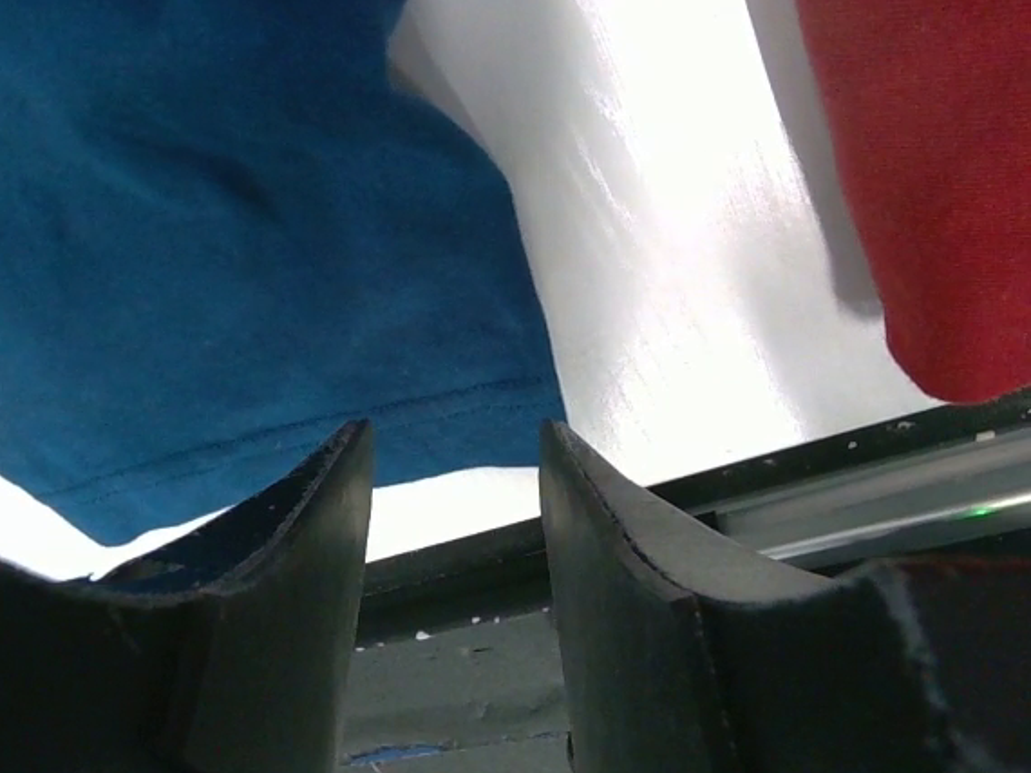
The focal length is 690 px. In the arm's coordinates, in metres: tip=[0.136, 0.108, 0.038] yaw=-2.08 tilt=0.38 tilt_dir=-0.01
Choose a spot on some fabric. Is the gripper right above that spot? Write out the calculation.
Fabric: pixel (912, 6)
Where the gripper would land: (473, 367)
Gap right in the image ≈ 0.064 m
Gap up in the image ≈ 0.085 m
Image right, in the arm's axes = (cos(yaw), sin(yaw)) = (cos(-2.08), sin(-2.08)) = (-0.487, -0.873)
Image up, in the arm's axes = (-sin(yaw), cos(yaw)) = (0.873, -0.487)
Move = gap right × image right + gap up × image up = 0.064 × (-0.487, -0.873) + 0.085 × (0.873, -0.487) = (0.043, -0.097) m
New position = tip + move = (0.136, 0.108) + (0.043, -0.097) = (0.179, 0.011) m
Length of the move = √(0.043² + (-0.097)²) = 0.106 m
Lined up (within 0.02 m)? 0.106 ≥ 0.02, so no
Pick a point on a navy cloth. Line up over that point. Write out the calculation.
Navy cloth: pixel (176, 245)
Where the gripper would land: (473, 367)
Gap right in the image ≈ -0.070 m
Gap up in the image ≈ 0.029 m
Image right, in the arm's axes = (cos(yaw), sin(yaw)) = (cos(-2.08), sin(-2.08)) = (-0.487, -0.873)
Image up, in the arm's axes = (-sin(yaw), cos(yaw)) = (0.873, -0.487)
Move = gap right × image right + gap up × image up = -0.070 × (-0.487, -0.873) + 0.029 × (0.873, -0.487) = (0.059, 0.047) m
New position = tip + move = (0.136, 0.108) + (0.059, 0.047) = (0.195, 0.155) m
Length of the move = √(0.059² + 0.047²) = 0.075 m
Lined up already (within 0.02 m)? 0.075 ≥ 0.02, so no
